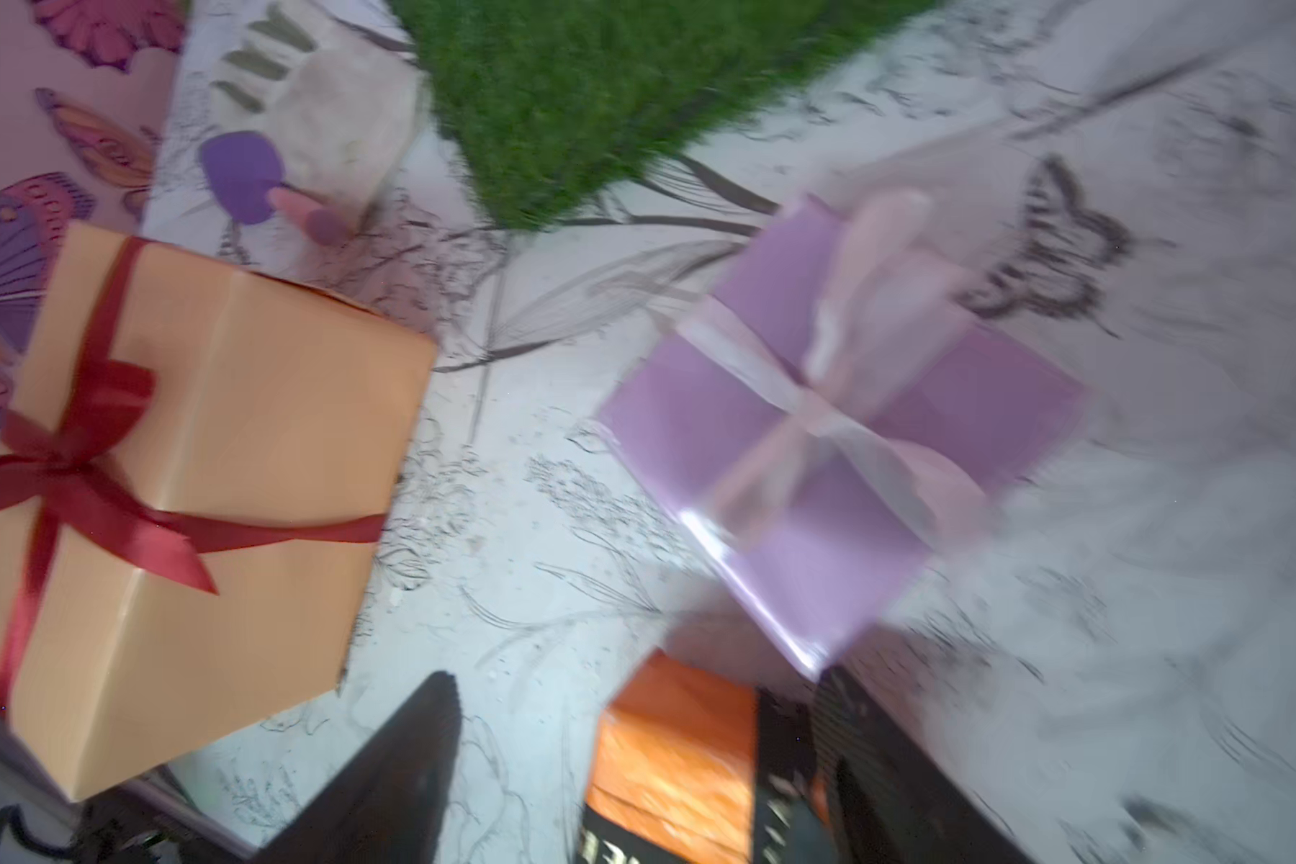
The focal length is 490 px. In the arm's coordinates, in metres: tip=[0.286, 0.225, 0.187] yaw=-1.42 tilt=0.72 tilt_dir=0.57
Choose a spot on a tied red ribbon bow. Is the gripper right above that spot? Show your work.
Tied red ribbon bow: at (67, 464)
Spot straight below the gripper: (747, 585)
Gap right in the picture: about -0.296 m
Gap up in the picture: about 0.054 m
Picture right, in the arm's axes = (cos(yaw), sin(yaw)) = (cos(-1.42), sin(-1.42)) = (0.150, -0.989)
Picture up, in the arm's axes = (-sin(yaw), cos(yaw)) = (0.989, 0.150)
Move = gap right * picture right + gap up * picture up = -0.296 * (0.150, -0.989) + 0.054 * (0.989, 0.150) = (0.009, 0.301) m
Goal = tip + move = (0.286, 0.225) + (0.009, 0.301) = (0.295, 0.526) m
Length of the move = sqrt(0.009^2 + 0.301^2) = 0.301 m
Lined up (within 0.02 m)? 0.301 >= 0.02, so no
